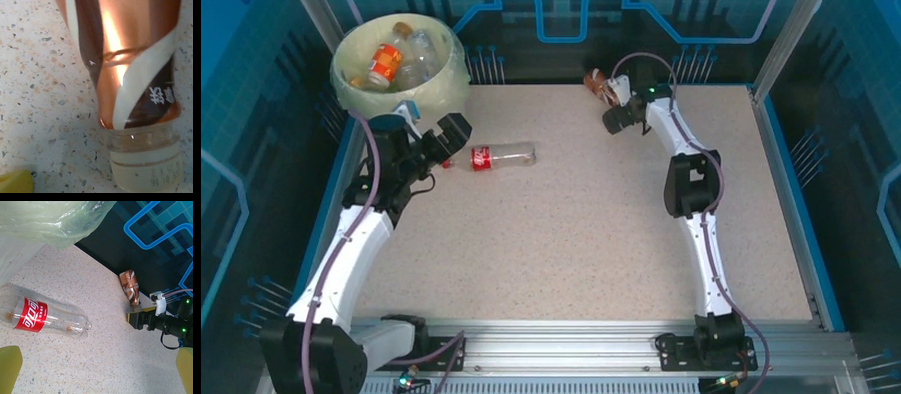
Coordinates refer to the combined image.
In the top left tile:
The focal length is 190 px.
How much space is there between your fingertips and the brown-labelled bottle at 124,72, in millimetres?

That's about 53 mm.

